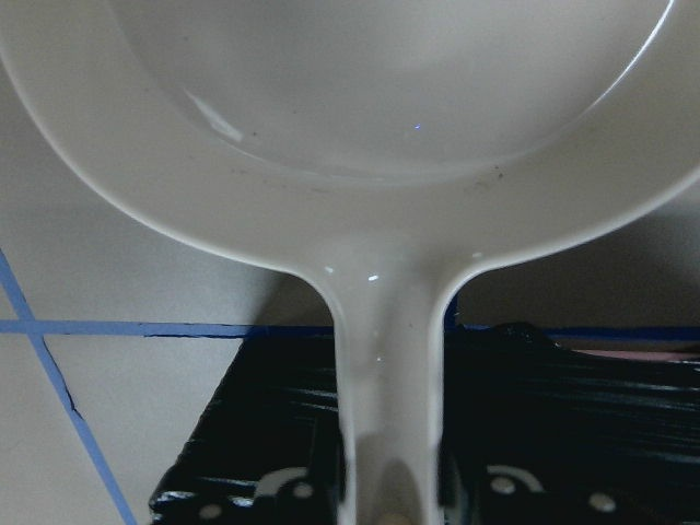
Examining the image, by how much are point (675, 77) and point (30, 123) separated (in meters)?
0.255

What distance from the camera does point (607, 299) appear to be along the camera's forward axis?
0.817ft

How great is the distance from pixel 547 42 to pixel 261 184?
0.113 m

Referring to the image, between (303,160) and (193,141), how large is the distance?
0.041 meters

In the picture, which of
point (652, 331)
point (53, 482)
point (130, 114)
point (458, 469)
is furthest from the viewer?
point (53, 482)

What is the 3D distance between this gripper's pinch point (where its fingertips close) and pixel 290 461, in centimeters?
5.9

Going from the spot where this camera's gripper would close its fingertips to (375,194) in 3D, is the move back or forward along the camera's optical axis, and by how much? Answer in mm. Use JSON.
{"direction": "forward", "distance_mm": 28}

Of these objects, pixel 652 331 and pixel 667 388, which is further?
pixel 652 331

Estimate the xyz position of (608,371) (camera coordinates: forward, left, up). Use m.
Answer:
(0.234, -0.119, -0.049)

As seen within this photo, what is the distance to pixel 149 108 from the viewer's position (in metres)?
0.178

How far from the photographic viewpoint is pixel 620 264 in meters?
0.239

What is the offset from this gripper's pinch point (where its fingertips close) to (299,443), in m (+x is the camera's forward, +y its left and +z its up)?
(0.049, 0.034, -0.016)

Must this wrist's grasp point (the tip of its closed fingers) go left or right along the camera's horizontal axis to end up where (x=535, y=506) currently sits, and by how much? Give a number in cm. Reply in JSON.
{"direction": "right", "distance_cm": 2.6}

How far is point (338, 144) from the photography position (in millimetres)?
195

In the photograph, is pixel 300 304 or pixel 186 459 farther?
pixel 300 304

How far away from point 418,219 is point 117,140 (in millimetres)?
100

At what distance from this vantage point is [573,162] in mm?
171

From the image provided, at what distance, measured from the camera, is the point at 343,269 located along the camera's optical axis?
15.5cm

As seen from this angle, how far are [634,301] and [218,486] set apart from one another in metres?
0.208

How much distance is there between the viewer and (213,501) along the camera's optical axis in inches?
4.18

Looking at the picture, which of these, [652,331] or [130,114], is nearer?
[130,114]

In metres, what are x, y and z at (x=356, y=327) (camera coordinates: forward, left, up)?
(0.148, -0.001, -0.019)

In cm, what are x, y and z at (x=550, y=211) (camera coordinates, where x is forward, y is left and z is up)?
(15.7, -6.2, 1.6)

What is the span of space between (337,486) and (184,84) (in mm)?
148

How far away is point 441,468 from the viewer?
5.75 inches

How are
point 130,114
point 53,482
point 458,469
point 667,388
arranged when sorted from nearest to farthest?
point 458,469, point 130,114, point 667,388, point 53,482

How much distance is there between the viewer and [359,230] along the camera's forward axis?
16.8cm
